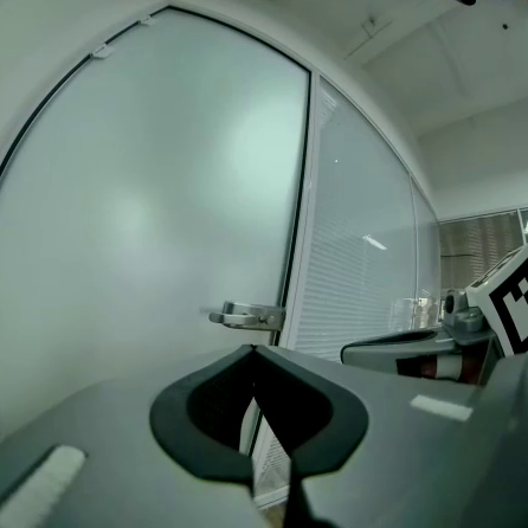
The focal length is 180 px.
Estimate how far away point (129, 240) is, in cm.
35.6
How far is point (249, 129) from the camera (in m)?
0.500
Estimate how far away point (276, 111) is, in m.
0.553
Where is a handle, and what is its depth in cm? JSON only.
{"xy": [249, 319], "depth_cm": 45.4}
